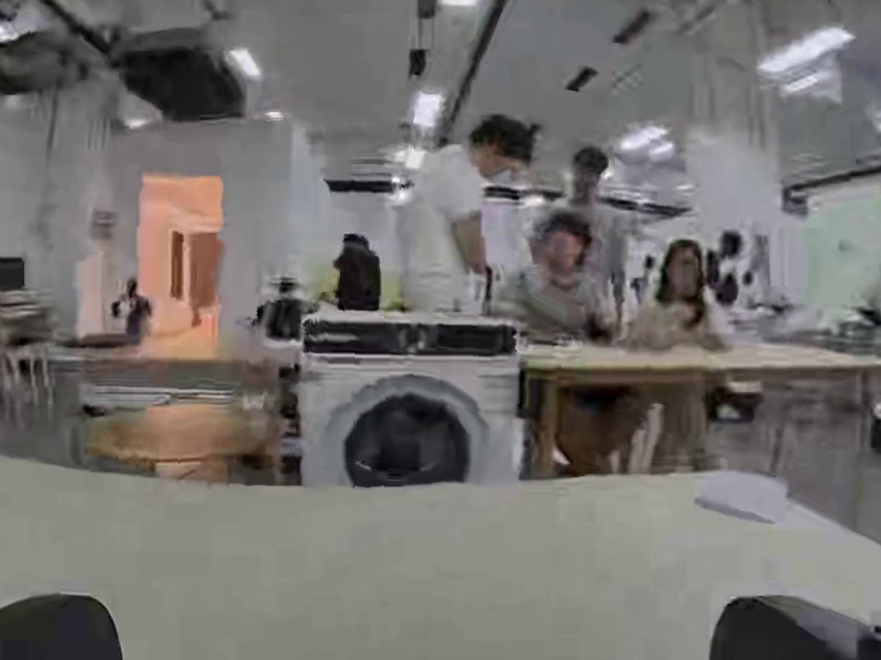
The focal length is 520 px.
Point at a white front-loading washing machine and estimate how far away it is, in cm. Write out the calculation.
Location: (405, 401)
Opposite edges: (299, 399), (518, 399)
Apparent span = 518 - 299 = 219 px
Physical span ≈ 58.4 cm
Distance from the camera = focal length · physical span / apparent span = 520 · 58.4 / 219 = 138.7 cm
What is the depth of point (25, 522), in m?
0.608
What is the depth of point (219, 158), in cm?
586.1
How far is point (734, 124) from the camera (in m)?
5.465
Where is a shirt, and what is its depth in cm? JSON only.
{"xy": [447, 191], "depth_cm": 189.6}
